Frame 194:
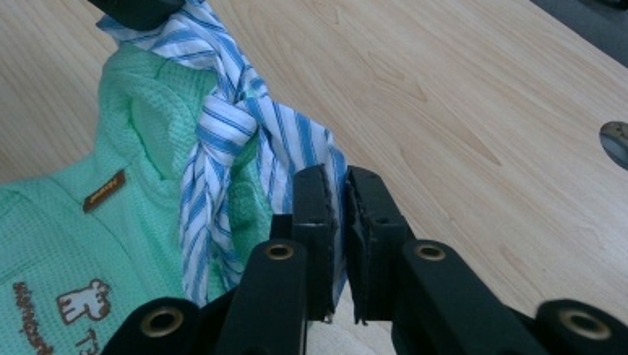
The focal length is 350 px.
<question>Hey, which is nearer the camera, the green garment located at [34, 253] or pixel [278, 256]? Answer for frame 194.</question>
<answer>pixel [278, 256]</answer>
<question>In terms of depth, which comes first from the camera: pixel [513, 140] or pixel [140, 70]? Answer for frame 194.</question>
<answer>pixel [140, 70]</answer>
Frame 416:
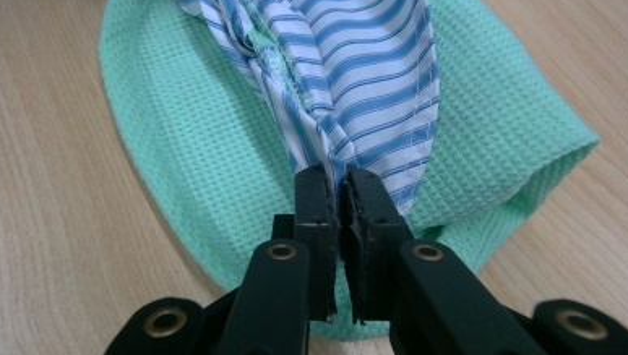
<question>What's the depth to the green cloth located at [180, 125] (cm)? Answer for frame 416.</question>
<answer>12.2</answer>
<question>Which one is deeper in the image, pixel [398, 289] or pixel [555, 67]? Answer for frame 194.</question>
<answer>pixel [555, 67]</answer>
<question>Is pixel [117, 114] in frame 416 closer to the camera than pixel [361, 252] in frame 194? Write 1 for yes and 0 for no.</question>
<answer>0</answer>
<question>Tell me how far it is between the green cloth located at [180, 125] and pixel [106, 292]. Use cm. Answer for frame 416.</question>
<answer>5.7</answer>
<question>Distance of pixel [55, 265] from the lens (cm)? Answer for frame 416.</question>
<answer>9.8</answer>
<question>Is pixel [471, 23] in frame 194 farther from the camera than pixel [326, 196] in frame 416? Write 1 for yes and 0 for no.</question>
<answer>1</answer>
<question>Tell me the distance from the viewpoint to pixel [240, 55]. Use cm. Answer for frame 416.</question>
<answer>10.6</answer>
